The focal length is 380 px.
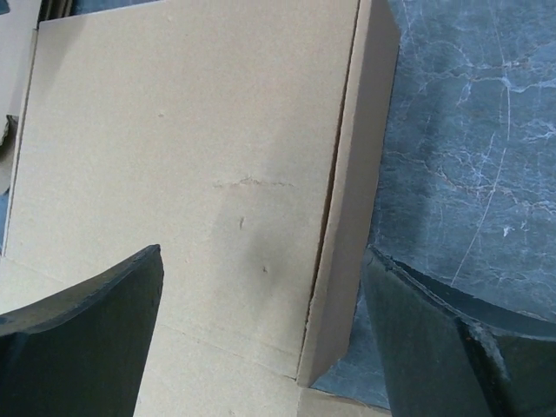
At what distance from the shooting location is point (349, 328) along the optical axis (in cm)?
20.8

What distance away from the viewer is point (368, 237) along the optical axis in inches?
8.41

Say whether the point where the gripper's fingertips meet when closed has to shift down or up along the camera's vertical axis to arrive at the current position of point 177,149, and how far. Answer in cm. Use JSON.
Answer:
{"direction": "up", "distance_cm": 4.9}

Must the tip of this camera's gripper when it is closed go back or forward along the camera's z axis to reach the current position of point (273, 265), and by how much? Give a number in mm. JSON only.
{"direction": "forward", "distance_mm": 22}

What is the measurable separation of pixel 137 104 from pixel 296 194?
0.386 ft

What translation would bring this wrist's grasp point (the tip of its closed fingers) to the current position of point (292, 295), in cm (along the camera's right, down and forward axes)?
(1.3, 2.1, 1.7)

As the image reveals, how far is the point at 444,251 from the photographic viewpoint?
196 millimetres

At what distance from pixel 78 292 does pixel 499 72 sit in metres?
0.21

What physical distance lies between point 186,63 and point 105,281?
142mm

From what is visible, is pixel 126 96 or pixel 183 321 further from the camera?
pixel 126 96

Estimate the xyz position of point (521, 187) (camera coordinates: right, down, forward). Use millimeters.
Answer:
(116, -10, 182)

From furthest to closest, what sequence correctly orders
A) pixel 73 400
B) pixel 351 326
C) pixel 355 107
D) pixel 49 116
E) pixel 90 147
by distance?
pixel 49 116, pixel 90 147, pixel 351 326, pixel 355 107, pixel 73 400

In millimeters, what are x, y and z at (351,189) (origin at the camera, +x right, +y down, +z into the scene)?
(33, -8, 170)

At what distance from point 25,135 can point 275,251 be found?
228 mm

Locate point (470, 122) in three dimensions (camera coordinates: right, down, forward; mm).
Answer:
(98, -44, 194)

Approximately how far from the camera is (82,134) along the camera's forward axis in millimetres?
241

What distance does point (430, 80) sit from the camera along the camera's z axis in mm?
204

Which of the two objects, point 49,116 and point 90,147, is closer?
point 90,147

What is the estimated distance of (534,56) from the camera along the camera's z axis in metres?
0.18

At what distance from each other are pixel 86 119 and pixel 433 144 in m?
0.21

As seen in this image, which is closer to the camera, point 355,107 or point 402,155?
point 355,107

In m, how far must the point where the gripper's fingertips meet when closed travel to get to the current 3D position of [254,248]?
0.03

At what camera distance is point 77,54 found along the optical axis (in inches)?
9.83

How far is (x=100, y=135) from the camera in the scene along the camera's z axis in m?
0.23

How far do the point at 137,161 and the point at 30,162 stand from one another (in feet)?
0.37

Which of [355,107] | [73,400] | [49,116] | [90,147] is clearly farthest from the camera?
[49,116]

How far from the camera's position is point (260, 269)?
0.573ft
